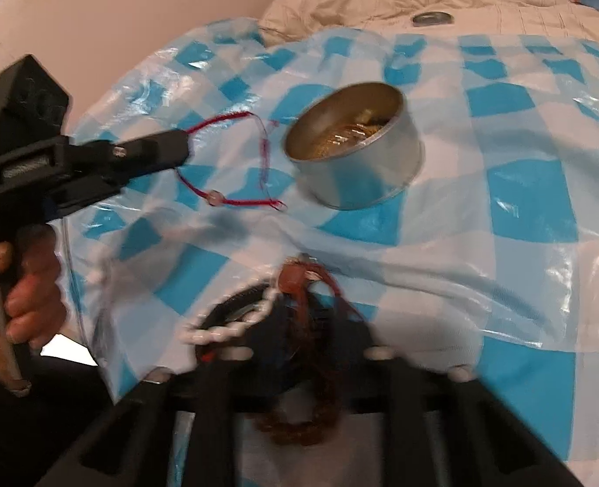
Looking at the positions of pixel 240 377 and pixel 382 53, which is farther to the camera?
pixel 382 53

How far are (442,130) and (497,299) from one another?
137mm

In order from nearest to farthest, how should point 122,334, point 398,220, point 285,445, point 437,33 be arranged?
1. point 285,445
2. point 398,220
3. point 122,334
4. point 437,33

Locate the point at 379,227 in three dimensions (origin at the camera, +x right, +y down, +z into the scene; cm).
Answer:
(5.0, -1.0, 16.3)

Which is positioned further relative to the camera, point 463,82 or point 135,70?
point 135,70

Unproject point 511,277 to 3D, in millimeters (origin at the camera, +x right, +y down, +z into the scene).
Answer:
(100, 17, 97)

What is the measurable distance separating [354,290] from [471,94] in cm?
19.2

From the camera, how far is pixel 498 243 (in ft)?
0.349

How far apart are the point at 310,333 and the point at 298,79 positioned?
285 millimetres

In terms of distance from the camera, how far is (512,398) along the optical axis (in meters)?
0.069

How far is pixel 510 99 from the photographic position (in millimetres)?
134

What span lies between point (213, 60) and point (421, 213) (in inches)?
16.87

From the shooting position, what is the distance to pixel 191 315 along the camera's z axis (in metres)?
0.163

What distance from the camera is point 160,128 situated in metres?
0.334

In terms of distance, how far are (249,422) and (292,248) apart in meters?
0.112

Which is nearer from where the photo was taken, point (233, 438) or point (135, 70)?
point (233, 438)

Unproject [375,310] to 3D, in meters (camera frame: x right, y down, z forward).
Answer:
(0.038, 0.034, 0.129)

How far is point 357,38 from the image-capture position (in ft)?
0.873

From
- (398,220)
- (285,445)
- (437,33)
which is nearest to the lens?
(285,445)

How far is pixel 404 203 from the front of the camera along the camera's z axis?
16.1cm

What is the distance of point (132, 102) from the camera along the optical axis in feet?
1.072

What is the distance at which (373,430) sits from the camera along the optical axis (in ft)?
0.284

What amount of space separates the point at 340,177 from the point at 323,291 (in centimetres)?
7.1
